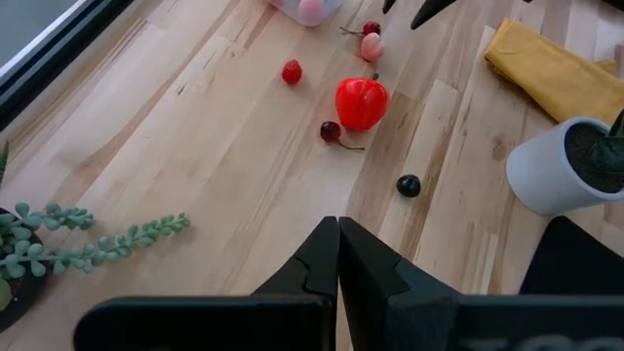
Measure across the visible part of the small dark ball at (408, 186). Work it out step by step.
Actual size ≈ 2.5 cm
Endpoints: (396, 186), (420, 186)
Size in pixels = 420 - 396 = 24 px
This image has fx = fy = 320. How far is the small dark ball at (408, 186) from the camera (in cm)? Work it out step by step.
Depth = focal length * actual size / size in pixels = 320 * 2.5 / 24 = 33.3 cm
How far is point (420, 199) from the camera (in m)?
0.352
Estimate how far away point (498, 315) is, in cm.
3.5
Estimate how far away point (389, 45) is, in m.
0.417
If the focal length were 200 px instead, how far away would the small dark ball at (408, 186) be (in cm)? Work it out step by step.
Depth = focal length * actual size / size in pixels = 200 * 2.5 / 24 = 20.8 cm
